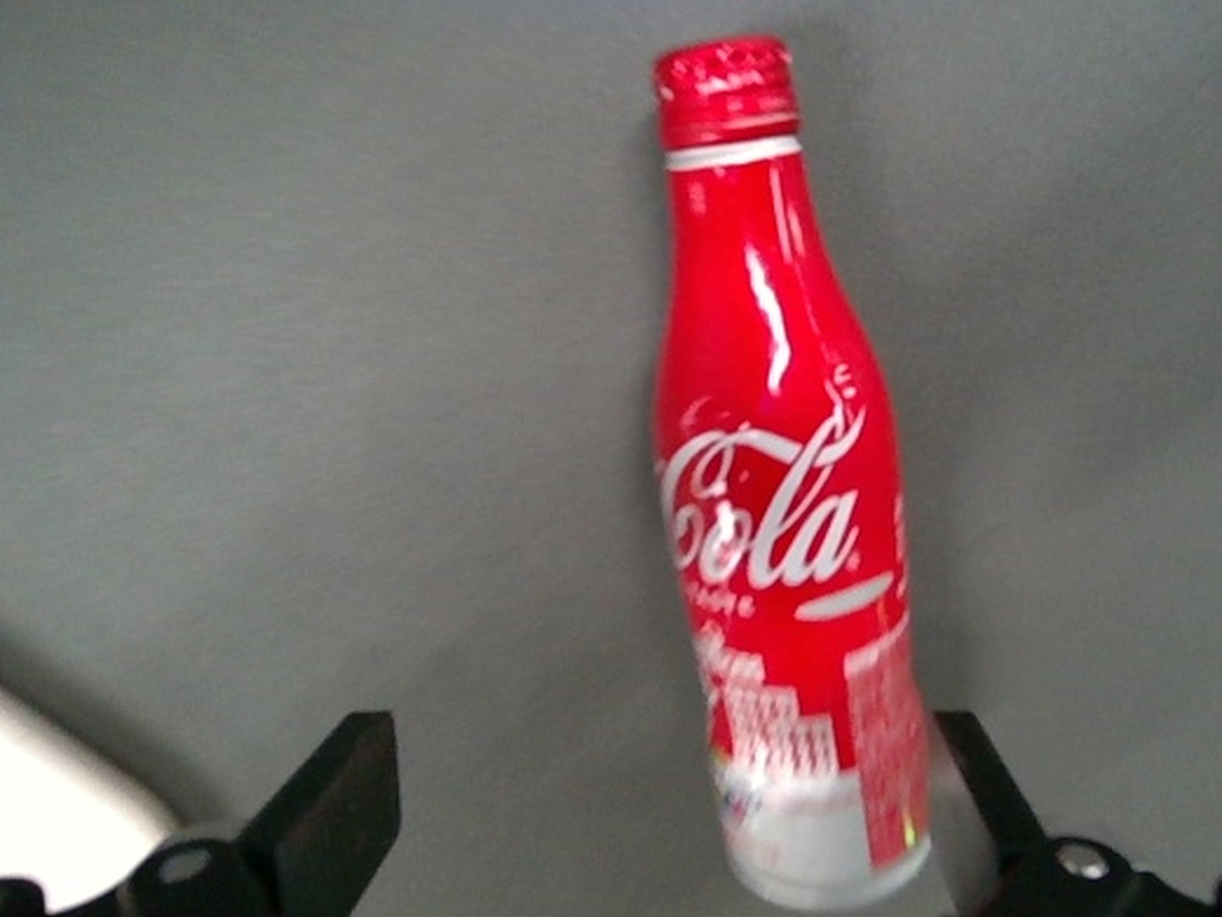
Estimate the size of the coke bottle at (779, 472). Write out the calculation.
Real size ≈ 17.7 cm
Opposite edges: (734, 37), (825, 910)
Size in the image = √((825 - 734)² + (910 - 37)²) = 878 px
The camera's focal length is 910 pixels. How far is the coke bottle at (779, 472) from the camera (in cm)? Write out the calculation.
Depth = focal length × real size / size in the image = 910 × 17.7 / 878 = 18.3 cm
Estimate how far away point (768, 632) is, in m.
0.177
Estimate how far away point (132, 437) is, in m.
0.213
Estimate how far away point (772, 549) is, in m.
0.172
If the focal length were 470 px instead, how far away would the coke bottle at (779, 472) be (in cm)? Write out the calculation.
Depth = focal length × real size / size in the image = 470 × 17.7 / 878 = 9.5 cm
